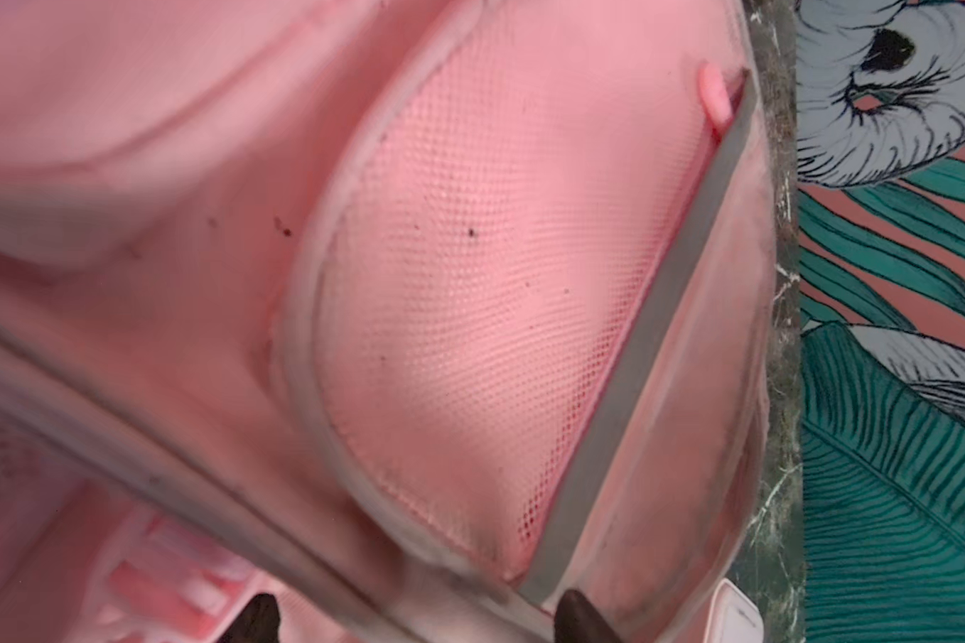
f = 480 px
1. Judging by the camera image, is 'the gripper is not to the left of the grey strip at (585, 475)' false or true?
false
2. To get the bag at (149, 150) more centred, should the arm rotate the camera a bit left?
yes
